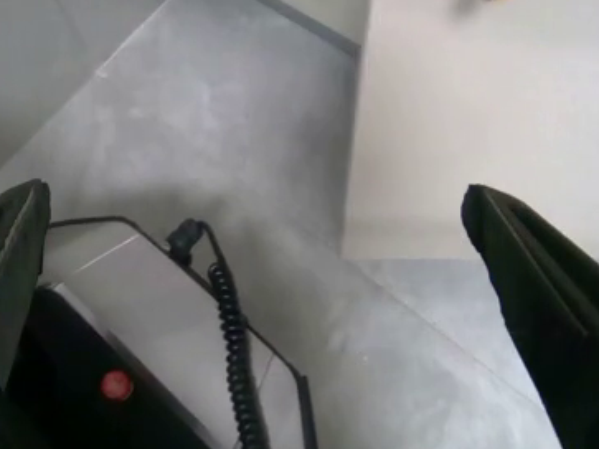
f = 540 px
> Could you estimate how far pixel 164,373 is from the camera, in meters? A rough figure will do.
approximately 0.55 meters
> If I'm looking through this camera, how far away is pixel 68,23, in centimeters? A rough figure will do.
approximately 73 centimeters
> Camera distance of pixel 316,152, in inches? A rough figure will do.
approximately 31 inches
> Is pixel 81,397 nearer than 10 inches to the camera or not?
no
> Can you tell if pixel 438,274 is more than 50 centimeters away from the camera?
yes
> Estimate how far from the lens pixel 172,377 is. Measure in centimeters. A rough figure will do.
approximately 55 centimeters
